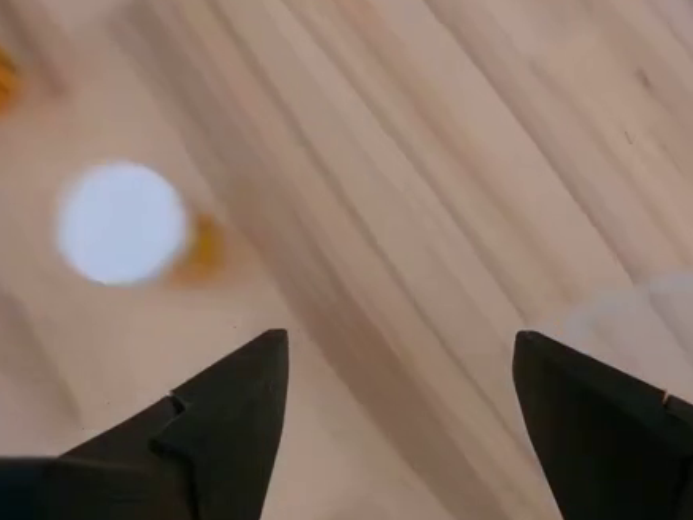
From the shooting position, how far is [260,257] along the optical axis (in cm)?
25.1

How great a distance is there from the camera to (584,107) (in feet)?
0.840

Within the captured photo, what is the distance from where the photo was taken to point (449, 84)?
258 millimetres

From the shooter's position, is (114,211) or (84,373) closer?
(114,211)

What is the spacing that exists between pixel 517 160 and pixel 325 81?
0.342ft

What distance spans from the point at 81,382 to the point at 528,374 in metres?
0.223

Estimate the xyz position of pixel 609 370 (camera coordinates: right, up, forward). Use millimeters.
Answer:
(44, -18, 83)

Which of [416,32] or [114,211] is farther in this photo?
[416,32]

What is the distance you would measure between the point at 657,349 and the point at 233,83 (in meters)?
0.246

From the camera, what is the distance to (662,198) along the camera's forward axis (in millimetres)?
251

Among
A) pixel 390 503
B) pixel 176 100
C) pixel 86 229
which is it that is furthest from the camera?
pixel 176 100

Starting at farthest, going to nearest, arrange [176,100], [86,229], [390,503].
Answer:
[176,100] → [390,503] → [86,229]

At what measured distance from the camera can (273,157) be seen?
256 mm

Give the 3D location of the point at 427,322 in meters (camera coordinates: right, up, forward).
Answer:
(0.039, -0.030, 0.247)

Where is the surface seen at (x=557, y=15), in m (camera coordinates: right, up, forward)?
(0.109, 0.126, 0.261)

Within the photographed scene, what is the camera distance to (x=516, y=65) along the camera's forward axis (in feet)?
0.849

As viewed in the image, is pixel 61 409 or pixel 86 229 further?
pixel 61 409

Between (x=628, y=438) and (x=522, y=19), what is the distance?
9.81 inches

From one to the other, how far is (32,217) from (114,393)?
96 mm

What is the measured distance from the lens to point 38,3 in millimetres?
268

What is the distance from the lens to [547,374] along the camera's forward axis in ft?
0.291

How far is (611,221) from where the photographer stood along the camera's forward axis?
25.0 centimetres
